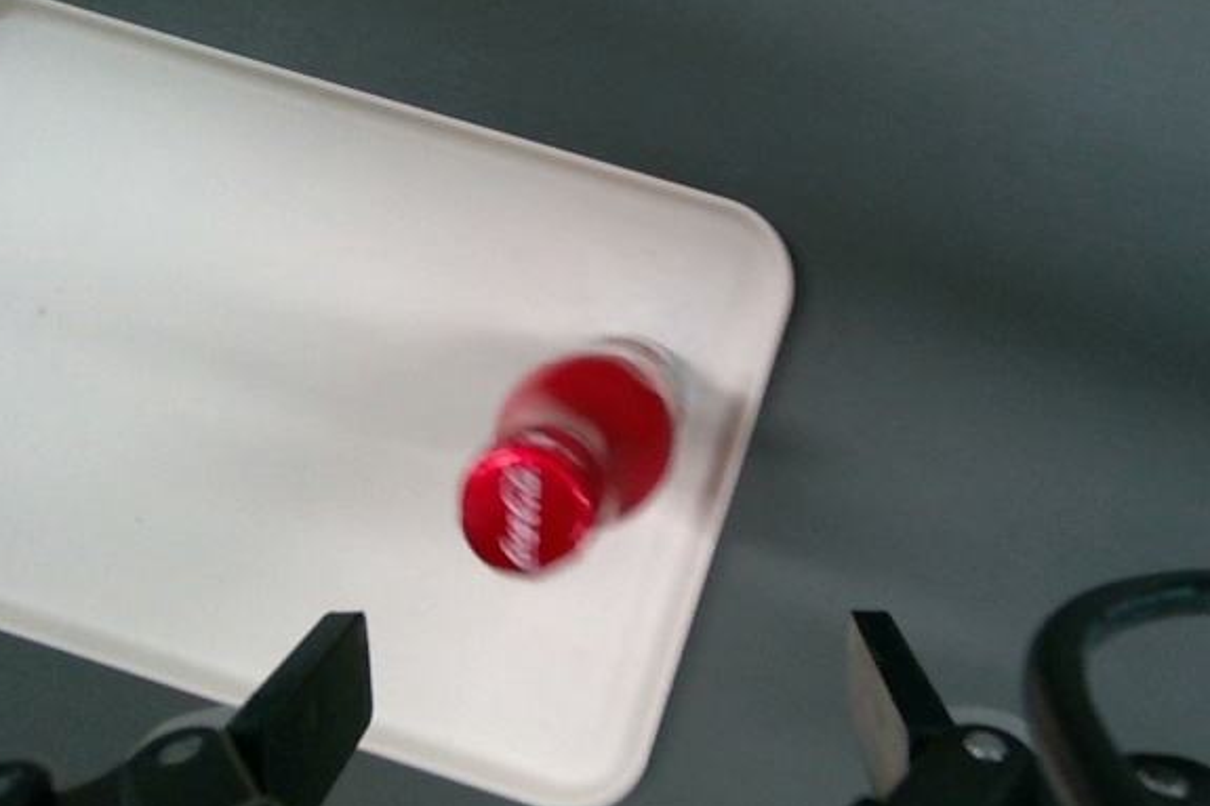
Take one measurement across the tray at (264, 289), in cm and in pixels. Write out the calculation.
True span ≈ 27.6 cm
Edges: (215, 700), (391, 104)
Apparent span = √((391 − 215)² + (700 − 104)²) = 621 px
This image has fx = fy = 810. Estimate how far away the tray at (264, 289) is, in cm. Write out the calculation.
Distance from the camera = focal length × true span ÷ apparent span = 810 × 27.6 ÷ 621 = 36.0 cm
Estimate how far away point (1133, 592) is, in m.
0.323
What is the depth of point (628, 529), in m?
0.352
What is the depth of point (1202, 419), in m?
0.343
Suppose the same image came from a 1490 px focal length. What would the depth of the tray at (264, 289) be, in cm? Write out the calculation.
Distance from the camera = focal length × true span ÷ apparent span = 1490 × 27.6 ÷ 621 = 66.2 cm
